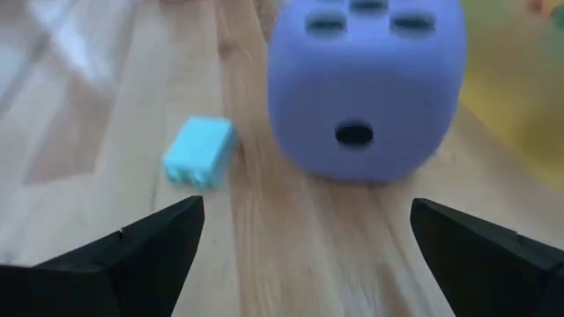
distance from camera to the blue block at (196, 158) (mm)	165
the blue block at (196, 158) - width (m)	0.036
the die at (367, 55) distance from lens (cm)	10.3
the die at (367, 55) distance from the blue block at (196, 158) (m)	0.108
